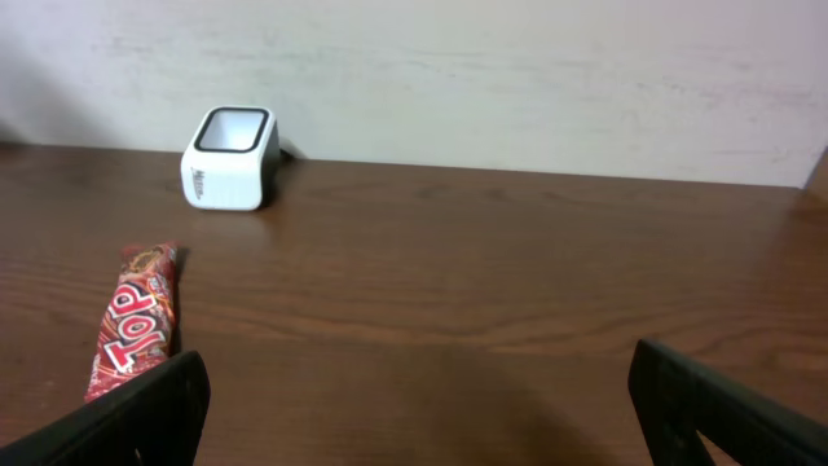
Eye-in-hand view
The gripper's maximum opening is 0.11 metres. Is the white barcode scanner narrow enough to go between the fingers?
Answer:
yes
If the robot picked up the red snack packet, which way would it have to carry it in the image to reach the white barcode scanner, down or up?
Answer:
up
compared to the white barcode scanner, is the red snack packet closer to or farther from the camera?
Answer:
closer
